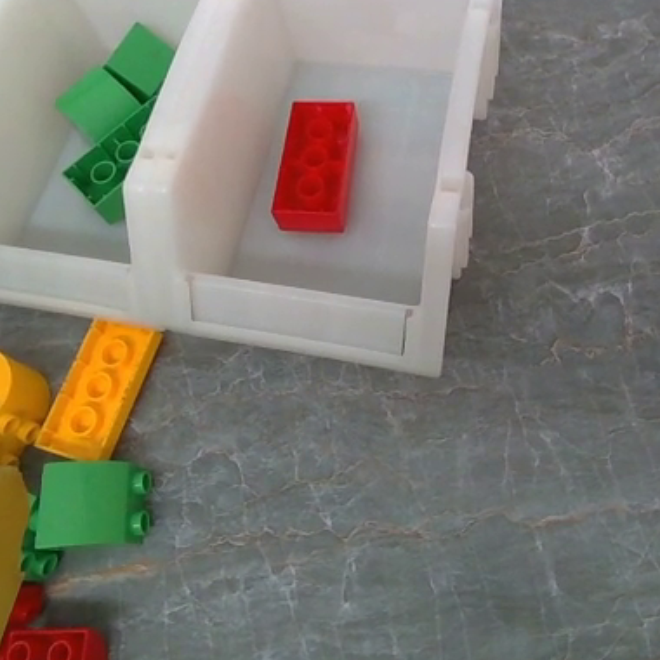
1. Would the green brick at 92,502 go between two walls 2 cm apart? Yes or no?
no
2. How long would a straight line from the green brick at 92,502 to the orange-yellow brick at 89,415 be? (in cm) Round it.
5 cm
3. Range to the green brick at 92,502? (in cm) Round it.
27 cm
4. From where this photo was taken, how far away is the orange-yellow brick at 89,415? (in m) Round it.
0.30 m
